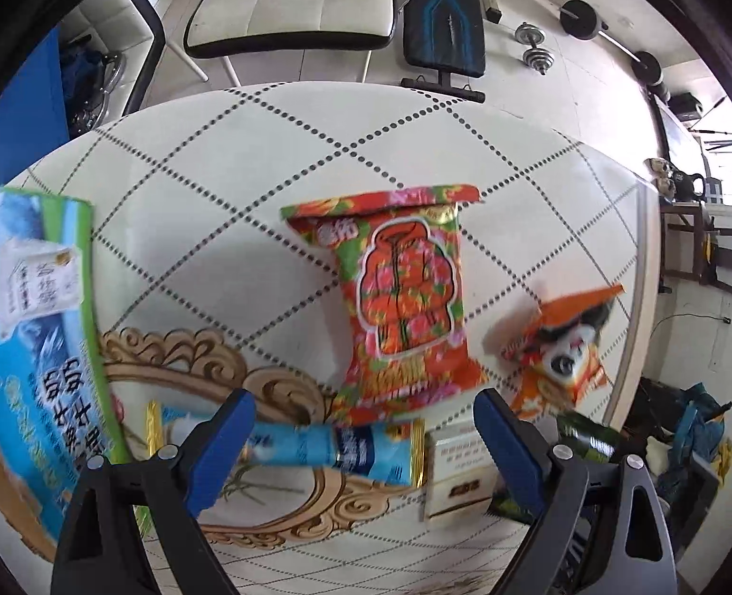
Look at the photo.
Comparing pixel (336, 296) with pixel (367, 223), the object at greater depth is pixel (336, 296).
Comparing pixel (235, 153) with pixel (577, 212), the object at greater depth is pixel (577, 212).
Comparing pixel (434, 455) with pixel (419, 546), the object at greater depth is pixel (419, 546).
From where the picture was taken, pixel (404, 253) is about 11.4 centimetres away.
